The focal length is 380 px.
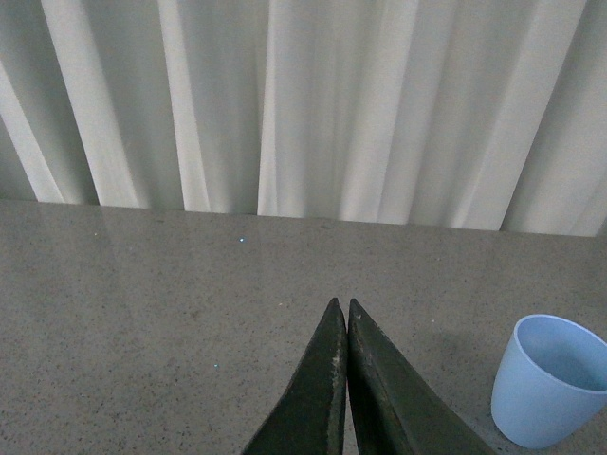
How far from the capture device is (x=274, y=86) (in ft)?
1.72

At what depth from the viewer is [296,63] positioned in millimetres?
514

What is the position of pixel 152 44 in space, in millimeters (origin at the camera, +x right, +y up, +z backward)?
(-217, 272, -540)

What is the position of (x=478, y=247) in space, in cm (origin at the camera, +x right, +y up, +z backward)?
(28.6, -2.4, -61.3)

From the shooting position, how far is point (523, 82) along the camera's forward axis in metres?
0.52

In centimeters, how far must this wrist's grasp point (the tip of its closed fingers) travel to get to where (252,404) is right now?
30.1

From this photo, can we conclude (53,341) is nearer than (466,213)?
Yes

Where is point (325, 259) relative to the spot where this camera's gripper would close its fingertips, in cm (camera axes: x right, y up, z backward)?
(2.5, -1.8, -47.1)

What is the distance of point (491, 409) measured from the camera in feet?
1.17

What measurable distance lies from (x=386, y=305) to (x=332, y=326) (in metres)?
0.42

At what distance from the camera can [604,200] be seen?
24.29 inches

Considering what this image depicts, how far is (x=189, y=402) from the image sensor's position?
1.180 feet

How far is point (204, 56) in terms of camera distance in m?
0.52

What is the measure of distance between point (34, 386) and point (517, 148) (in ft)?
2.24

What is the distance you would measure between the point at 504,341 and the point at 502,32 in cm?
40.3

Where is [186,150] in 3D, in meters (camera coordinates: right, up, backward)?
(-0.185, 0.132, -0.600)

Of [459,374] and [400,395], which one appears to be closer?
[400,395]

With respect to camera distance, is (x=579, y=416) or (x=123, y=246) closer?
(x=579, y=416)

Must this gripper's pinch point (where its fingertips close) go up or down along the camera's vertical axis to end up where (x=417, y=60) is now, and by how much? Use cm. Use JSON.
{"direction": "up", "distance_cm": 25.8}

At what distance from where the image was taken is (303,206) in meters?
0.67

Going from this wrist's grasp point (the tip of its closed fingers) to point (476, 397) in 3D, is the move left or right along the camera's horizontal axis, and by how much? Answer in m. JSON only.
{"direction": "right", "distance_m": 0.165}

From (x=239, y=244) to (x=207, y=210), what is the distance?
11.9 cm

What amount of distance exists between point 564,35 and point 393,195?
30.8 cm

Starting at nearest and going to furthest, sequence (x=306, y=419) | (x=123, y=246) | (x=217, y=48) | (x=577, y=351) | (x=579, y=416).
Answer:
(x=306, y=419) < (x=579, y=416) < (x=577, y=351) < (x=217, y=48) < (x=123, y=246)

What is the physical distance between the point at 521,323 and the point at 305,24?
431 millimetres

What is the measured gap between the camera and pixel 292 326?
1.478 feet

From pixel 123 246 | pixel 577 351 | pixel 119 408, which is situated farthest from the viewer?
pixel 123 246
